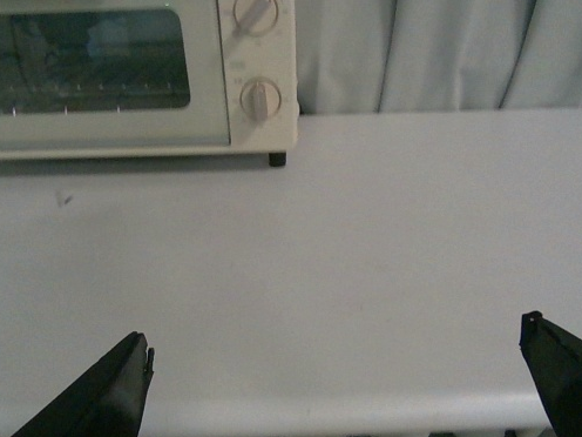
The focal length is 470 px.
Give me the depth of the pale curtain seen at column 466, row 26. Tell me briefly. Estimated at 58.0 centimetres.
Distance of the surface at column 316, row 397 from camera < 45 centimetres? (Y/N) Y
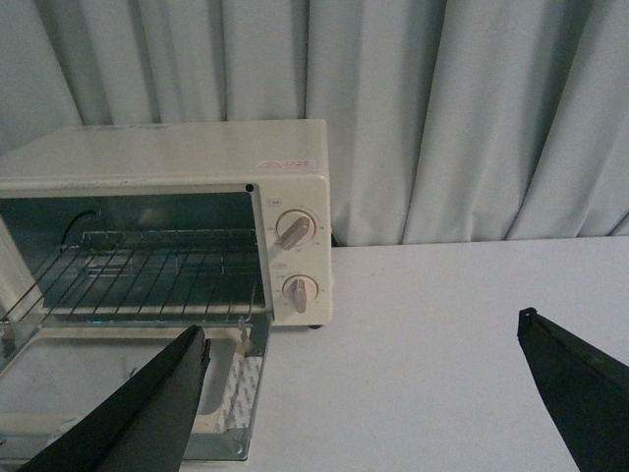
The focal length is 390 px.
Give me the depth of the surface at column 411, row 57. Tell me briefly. Estimated at 47.1 centimetres.
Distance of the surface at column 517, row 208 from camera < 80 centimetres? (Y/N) Y
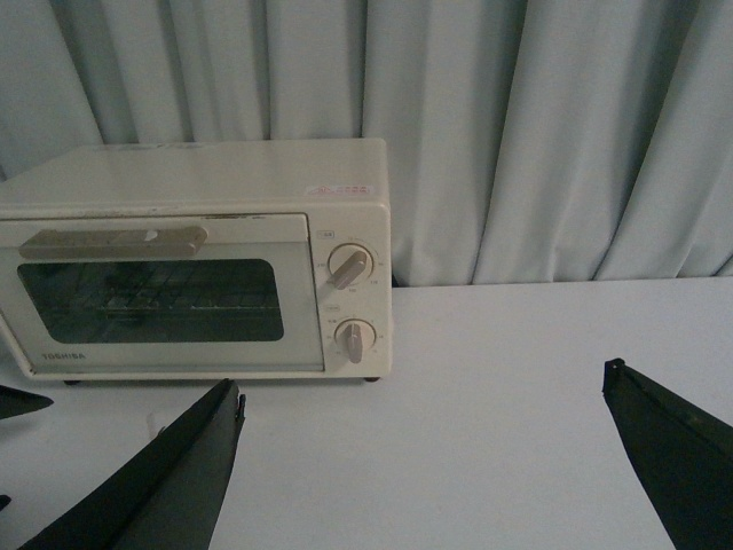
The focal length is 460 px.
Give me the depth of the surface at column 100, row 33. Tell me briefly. Estimated at 46.7 centimetres.
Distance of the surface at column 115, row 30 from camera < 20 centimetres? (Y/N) N
